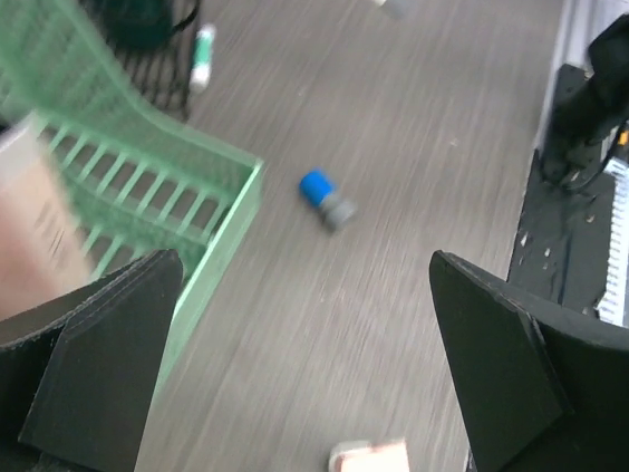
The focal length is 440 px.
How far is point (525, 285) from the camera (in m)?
0.459
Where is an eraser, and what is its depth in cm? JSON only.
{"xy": [375, 455], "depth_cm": 34.3}
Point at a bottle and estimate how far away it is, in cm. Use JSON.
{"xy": [325, 195], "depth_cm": 45.1}
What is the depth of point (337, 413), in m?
0.385
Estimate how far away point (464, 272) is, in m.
0.118
